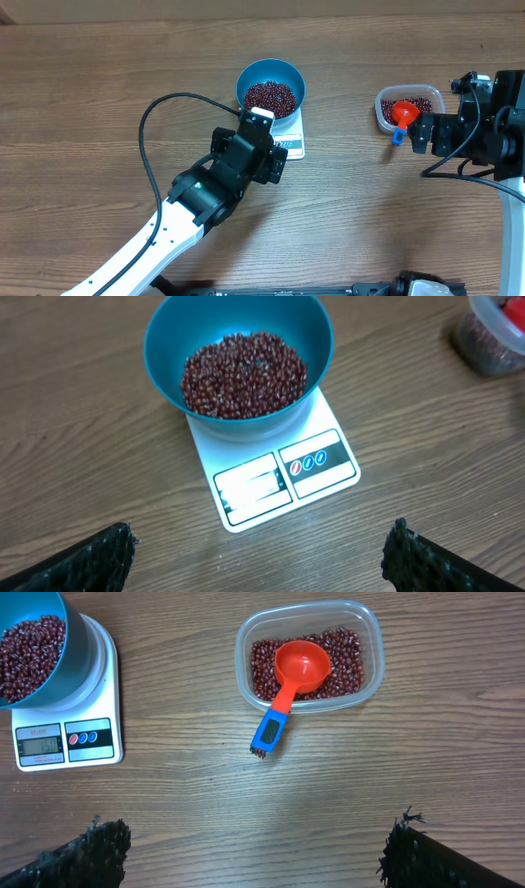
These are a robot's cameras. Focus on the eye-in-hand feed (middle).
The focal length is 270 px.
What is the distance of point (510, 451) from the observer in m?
0.30

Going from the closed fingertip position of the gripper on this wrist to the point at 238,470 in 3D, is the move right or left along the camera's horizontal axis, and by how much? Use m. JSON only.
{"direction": "left", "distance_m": 0.026}

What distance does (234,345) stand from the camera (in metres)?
0.30

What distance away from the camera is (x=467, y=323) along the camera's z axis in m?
0.31

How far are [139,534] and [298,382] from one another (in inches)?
8.98

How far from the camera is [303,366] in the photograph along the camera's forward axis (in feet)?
0.92

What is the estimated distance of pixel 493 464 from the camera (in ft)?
0.96

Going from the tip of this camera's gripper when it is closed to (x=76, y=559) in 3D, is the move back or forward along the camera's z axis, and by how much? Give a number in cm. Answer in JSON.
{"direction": "back", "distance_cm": 2.7}

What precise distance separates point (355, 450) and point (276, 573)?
0.16 metres

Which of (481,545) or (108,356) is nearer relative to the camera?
(481,545)

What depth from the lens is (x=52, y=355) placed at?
14.33 inches

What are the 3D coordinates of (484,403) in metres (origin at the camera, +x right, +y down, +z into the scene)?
(0.267, -0.050, 0.319)

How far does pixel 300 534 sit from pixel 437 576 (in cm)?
21.4

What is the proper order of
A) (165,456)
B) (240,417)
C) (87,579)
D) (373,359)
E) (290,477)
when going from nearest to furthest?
(87,579), (240,417), (290,477), (165,456), (373,359)

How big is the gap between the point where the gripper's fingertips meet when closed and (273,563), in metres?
0.19

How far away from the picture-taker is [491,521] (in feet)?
0.90

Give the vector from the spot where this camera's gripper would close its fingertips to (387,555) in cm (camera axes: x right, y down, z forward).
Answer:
(4.6, 0.7, 0.1)

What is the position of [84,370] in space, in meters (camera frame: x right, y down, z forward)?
(-0.241, -0.099, 0.354)

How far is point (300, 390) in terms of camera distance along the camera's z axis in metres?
0.27

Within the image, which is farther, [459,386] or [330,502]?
[459,386]

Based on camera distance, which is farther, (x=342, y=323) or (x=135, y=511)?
(x=342, y=323)

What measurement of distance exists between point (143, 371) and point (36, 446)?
0.16 meters

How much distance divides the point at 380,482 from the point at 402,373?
14.7 centimetres

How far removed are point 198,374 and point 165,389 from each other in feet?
0.17

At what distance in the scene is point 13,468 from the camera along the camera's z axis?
1.013 ft

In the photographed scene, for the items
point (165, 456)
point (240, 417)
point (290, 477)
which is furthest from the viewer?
point (165, 456)

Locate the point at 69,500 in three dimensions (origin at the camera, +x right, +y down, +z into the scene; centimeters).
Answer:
(-21.6, 6.2, 29.4)
